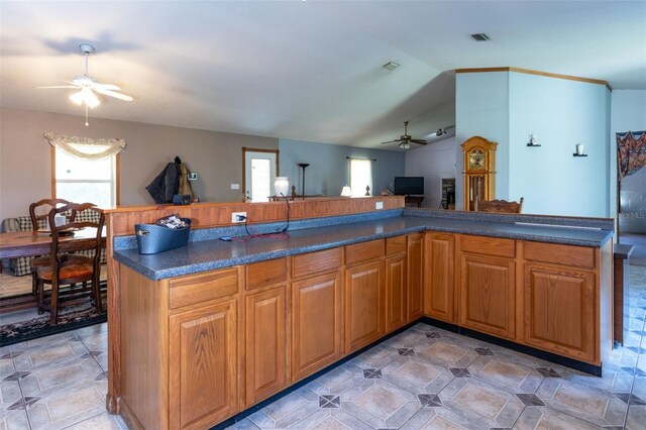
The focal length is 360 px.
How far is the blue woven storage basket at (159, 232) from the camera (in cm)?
183.4
